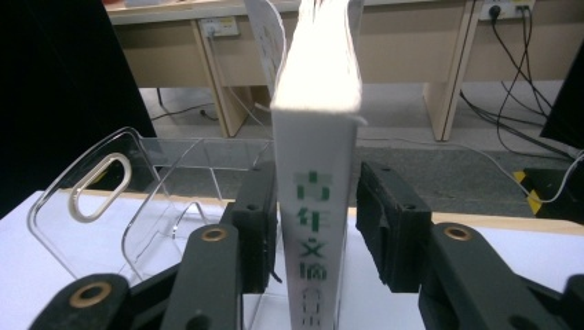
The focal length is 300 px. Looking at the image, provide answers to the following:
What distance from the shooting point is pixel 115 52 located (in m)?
1.20

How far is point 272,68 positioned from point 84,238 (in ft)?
0.79

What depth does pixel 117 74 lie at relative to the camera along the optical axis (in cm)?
125.8

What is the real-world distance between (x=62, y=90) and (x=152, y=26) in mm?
507

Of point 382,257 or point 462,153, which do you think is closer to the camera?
point 382,257

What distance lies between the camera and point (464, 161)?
1.43 metres

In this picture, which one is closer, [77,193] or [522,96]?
[77,193]

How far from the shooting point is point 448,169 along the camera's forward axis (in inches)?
55.03

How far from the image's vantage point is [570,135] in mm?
1128

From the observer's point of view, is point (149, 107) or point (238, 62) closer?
point (238, 62)

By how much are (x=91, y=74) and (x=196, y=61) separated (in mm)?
488

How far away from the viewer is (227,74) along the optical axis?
1.57m

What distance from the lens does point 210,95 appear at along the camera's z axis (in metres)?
2.31

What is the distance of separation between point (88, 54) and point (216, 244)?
1.46m

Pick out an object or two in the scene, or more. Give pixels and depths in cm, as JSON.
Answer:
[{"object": "upright white paperback book", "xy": [316, 205], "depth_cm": 6.3}]

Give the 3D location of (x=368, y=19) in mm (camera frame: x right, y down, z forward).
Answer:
(322, -613, 1254)

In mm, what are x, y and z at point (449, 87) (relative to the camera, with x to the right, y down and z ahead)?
(732, -362, 1381)

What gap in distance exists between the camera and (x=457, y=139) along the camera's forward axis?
5.150 feet
